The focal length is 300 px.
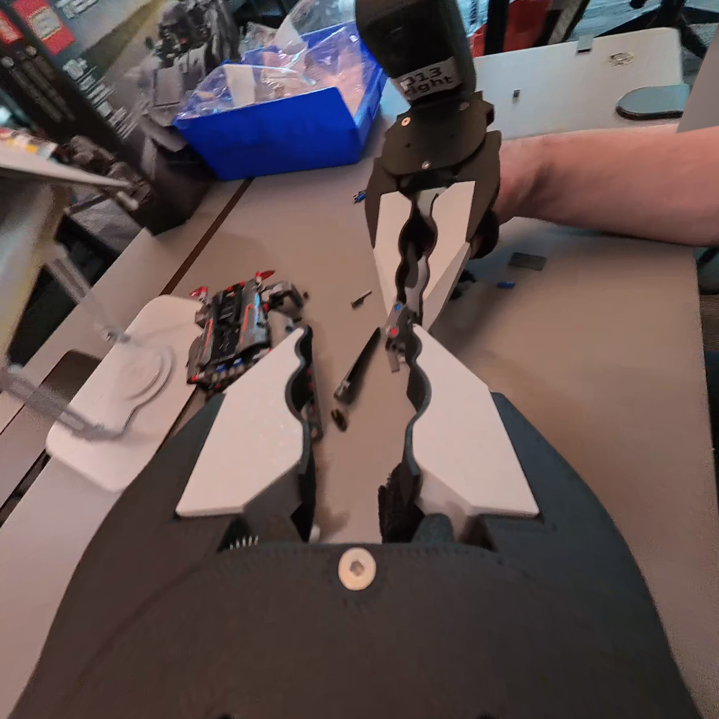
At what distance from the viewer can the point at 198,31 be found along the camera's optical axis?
494 millimetres

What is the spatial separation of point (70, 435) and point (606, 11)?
3.127m

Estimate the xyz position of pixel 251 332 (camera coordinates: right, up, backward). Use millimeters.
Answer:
(-99, 25, -277)

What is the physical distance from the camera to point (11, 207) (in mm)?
235

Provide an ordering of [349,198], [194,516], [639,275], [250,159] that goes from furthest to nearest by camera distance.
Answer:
[250,159]
[349,198]
[639,275]
[194,516]

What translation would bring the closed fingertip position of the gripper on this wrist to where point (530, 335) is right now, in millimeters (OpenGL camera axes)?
(155, 6, -121)

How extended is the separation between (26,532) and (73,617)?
0.416 m

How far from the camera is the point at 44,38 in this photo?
329mm

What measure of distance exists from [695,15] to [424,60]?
2431 mm

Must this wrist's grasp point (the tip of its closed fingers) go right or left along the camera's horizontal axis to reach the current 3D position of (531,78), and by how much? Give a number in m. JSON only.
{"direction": "right", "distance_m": 0.262}

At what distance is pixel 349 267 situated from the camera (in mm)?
370

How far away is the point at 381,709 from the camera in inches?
1.44

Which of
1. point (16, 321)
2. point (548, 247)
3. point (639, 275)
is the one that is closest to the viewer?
point (16, 321)

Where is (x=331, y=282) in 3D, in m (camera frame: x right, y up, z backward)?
(-0.034, 0.093, -0.365)

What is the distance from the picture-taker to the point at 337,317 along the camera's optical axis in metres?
0.338

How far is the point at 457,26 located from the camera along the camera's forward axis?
6.26 inches

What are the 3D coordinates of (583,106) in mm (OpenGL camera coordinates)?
(296, 334, -399)

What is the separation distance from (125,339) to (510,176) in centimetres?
46.4

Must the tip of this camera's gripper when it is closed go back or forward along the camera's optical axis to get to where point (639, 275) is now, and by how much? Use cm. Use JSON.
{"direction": "forward", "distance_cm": 12.2}

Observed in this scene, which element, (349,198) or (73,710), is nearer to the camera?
(73,710)

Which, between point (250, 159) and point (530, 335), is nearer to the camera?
point (530, 335)

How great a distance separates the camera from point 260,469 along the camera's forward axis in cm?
6.9

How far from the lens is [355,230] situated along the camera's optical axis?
0.400 metres

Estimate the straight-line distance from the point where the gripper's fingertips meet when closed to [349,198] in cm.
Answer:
35.6

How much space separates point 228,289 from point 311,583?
13.44 inches

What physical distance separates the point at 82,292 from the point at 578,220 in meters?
0.512
